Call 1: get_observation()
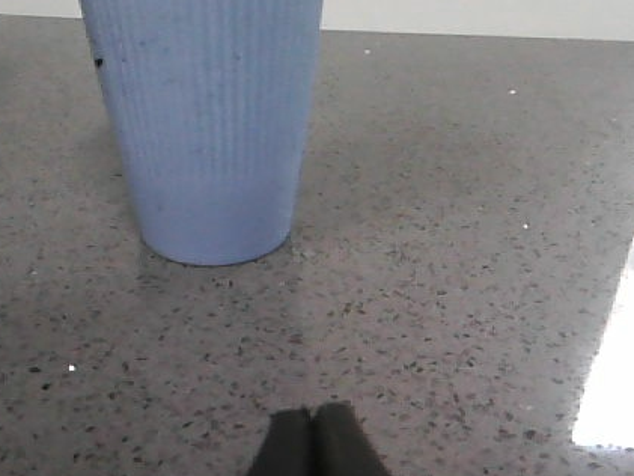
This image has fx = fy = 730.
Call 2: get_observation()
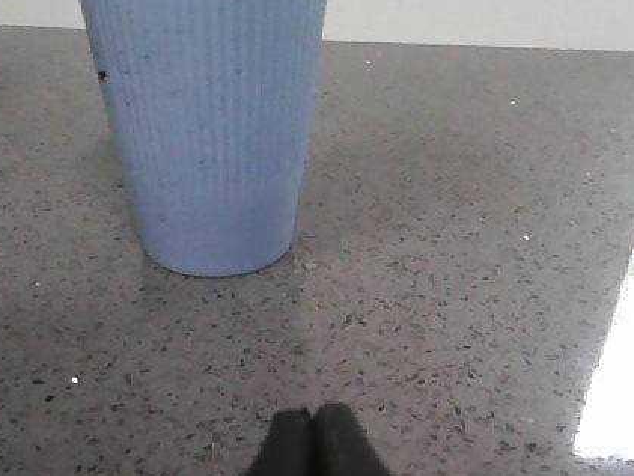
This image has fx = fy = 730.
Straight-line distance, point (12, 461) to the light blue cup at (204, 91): 111 millimeters.
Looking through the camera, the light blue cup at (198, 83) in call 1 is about 212 millimeters away.
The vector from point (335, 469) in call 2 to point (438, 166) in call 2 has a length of 272 millimeters.
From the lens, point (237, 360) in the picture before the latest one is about 213 millimeters away.
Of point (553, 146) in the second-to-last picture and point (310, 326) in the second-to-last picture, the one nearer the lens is point (310, 326) in the second-to-last picture.
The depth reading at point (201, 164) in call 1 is 229 millimeters.
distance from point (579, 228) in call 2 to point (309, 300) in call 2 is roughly 123 millimeters
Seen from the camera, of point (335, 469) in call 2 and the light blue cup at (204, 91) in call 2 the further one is the light blue cup at (204, 91) in call 2.
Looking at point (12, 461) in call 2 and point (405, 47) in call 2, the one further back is point (405, 47) in call 2.
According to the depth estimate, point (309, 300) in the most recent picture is 247 millimeters from the camera.
